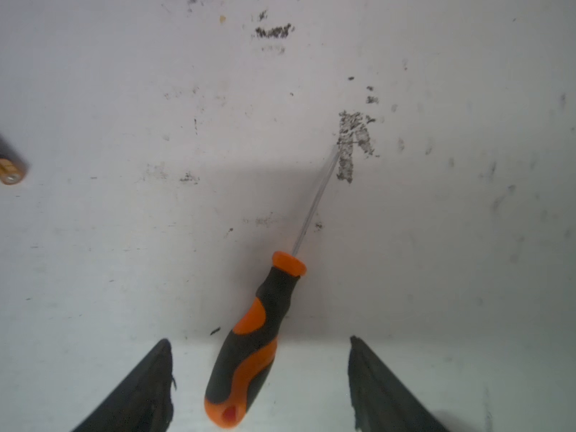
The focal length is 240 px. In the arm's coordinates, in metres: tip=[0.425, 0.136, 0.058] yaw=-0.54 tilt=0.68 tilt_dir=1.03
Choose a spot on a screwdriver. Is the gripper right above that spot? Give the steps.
Screwdriver: at (247, 351)
Where the gripper would land: (259, 336)
Error right in the picture: about -0.005 m
Error up in the picture: about -0.007 m
Picture right, in the arm's axes = (cos(yaw), sin(yaw)) = (cos(-0.54), sin(-0.54)) = (0.858, -0.514)
Picture up, in the arm's axes = (-sin(yaw), cos(yaw)) = (0.514, 0.858)
Move = error right * picture right + error up * picture up = -0.005 * (0.858, -0.514) + (-0.007) * (0.514, 0.858) = (-0.008, -0.003) m
Goal = tip + move = (0.425, 0.136) + (-0.008, -0.003) = (0.417, 0.133) m
Distance to move = sqrt((-0.008)^2 + (-0.003)^2) = 0.009 m
Lined up (within 0.02 m)? 0.009 < 0.02, so yes
